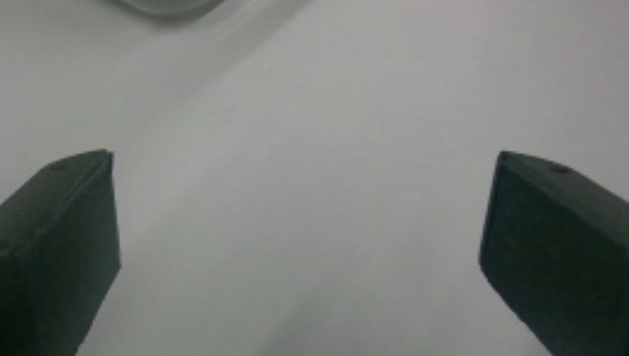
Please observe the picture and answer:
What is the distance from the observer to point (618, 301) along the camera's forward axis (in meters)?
0.075

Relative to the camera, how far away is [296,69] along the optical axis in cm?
19.7

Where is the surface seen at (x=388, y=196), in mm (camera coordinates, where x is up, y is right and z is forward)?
(-6, 22, 161)

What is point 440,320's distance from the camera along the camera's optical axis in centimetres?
13.6

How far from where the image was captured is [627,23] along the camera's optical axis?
210 millimetres

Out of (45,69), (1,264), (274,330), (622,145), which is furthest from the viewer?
(45,69)

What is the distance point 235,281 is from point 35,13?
0.540 ft

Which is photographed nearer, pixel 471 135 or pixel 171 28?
pixel 471 135

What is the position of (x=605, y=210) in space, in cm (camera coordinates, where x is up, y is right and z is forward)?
(-0.5, 4.3, 8.3)

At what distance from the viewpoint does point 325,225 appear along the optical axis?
154mm

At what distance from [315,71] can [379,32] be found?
33 millimetres

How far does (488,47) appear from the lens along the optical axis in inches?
7.99

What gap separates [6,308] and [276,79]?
0.140m

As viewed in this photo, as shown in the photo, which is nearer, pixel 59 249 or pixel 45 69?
pixel 59 249

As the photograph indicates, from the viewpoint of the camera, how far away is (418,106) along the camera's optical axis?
184mm

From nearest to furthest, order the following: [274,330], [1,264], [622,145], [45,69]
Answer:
[1,264] < [274,330] < [622,145] < [45,69]

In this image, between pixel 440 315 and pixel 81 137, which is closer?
pixel 440 315

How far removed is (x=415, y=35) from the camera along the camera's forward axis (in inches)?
8.22

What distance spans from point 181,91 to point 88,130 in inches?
1.41

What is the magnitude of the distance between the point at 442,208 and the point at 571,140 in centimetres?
5.1

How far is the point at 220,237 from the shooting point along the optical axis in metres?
0.152

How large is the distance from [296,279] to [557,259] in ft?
0.239

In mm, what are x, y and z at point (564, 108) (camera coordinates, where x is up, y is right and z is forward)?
(23, 81, 183)
